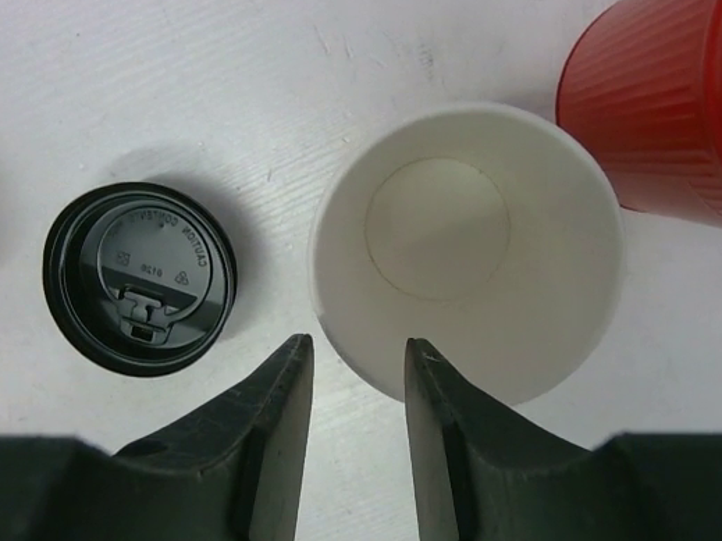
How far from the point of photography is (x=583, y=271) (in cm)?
17.2

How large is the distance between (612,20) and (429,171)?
0.09 metres

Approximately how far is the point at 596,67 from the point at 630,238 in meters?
0.10

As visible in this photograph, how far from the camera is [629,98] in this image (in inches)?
7.22

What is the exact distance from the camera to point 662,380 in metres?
0.29

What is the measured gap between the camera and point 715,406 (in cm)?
29.1

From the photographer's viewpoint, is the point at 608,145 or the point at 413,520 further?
the point at 413,520

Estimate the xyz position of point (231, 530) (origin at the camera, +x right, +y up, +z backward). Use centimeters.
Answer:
(-1.4, -2.9, -6.1)

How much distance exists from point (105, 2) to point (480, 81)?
186 millimetres

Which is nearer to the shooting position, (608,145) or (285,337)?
(608,145)

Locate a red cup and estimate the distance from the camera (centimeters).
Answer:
(706, 100), 13.9 centimeters

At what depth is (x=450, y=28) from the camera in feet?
0.86

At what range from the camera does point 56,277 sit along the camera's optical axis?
26.4 centimetres

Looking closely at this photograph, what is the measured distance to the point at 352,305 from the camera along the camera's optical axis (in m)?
0.18

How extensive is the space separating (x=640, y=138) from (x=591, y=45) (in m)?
0.07

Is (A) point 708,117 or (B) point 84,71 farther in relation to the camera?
(B) point 84,71

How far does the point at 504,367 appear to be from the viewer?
0.605 feet

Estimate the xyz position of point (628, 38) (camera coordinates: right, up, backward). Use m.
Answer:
(0.093, 0.081, -0.189)
